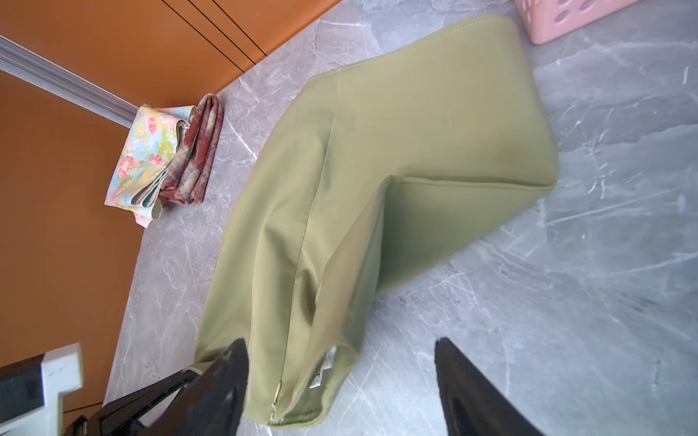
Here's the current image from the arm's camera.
> how far in front of the tool tip is the olive green skirt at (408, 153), along the approach
The olive green skirt lies ahead of the gripper tips, along the gripper axis, by 18.2 cm.
> Estimate how far from the lens the pink perforated basket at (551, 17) is.
In this image, the depth of the pink perforated basket is roughly 18.9 cm.
> Which way and how far, horizontally and vertically, to line the fingers up with the olive green skirt?
You point straight at the olive green skirt after moving 7.1 cm to the right and 2.5 cm up.
> State whether the pink perforated basket appears left or right of the gripper.
Measured against the claw, the pink perforated basket lies right.
